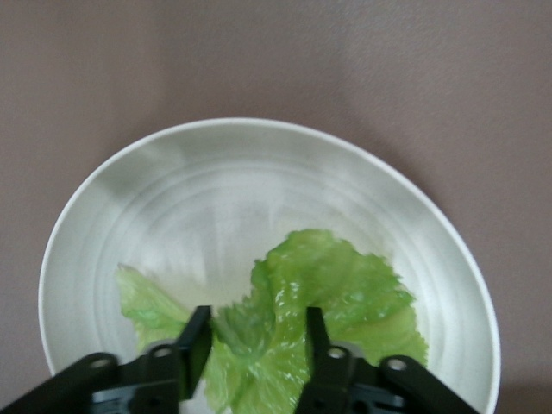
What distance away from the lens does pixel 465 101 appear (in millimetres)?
146

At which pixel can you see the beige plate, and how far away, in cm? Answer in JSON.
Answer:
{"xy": [215, 172], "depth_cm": 16.0}

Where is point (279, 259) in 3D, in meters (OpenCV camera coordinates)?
(0.001, 0.023, 0.161)

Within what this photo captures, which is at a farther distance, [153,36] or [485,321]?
[153,36]

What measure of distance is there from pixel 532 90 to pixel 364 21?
0.254 feet

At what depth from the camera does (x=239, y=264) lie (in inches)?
6.91

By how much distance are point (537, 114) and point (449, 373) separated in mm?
122

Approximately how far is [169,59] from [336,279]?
13.6 centimetres

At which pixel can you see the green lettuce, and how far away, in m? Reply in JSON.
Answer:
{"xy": [346, 285], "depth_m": 0.158}

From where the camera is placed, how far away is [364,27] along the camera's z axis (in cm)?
14.7

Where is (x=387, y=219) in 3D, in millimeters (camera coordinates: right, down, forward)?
(48, 4, 148)

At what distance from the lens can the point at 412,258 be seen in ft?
0.492

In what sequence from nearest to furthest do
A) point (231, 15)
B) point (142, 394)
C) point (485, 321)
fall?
point (142, 394)
point (485, 321)
point (231, 15)

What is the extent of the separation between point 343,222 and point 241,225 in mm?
51

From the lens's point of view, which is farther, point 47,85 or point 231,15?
point 47,85

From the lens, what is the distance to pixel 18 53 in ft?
0.590

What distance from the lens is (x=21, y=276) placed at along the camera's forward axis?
213 millimetres

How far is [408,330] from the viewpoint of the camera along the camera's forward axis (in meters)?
0.156

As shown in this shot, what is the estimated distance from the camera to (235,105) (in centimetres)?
16.5
